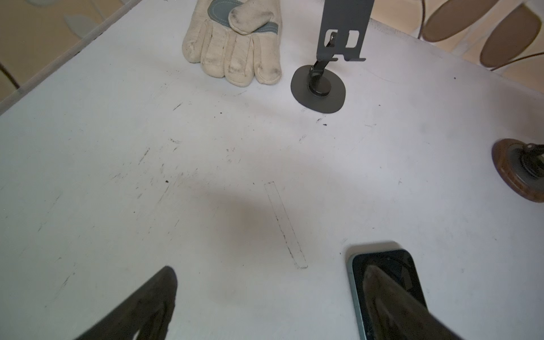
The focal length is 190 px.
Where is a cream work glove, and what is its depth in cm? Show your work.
Location: (233, 34)
Opposite edges: (182, 43), (279, 43)
Span in the image = 279 - 182 = 97 px
Physical span ≈ 13.4 cm
Distance from the camera = focal length * physical span / span in the image = 190 * 13.4 / 97 = 26.2 cm
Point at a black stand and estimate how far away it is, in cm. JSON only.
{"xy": [318, 89], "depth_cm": 27.1}
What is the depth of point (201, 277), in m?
0.171
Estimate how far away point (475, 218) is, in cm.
23.7
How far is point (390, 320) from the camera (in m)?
0.078
